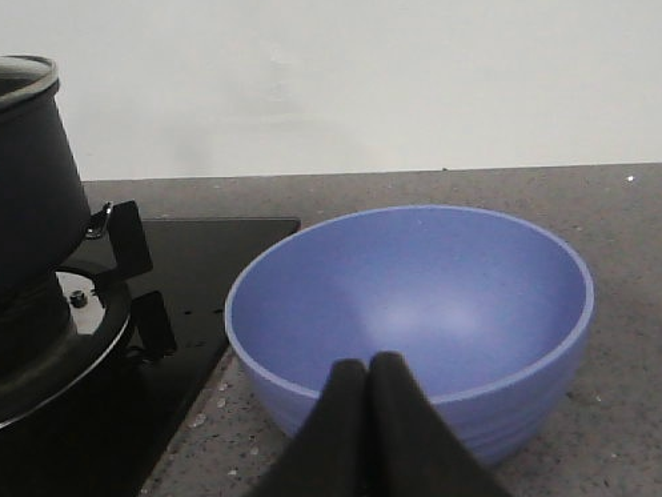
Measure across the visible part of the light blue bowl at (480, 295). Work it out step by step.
Actual size ≈ 14.0 cm
Opposite edges: (228, 298), (581, 351)
Size in pixels = √((581 − 228)² + (351 − 298)²) = 357 px
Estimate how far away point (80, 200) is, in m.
0.35
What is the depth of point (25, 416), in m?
0.32
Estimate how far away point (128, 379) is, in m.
0.34
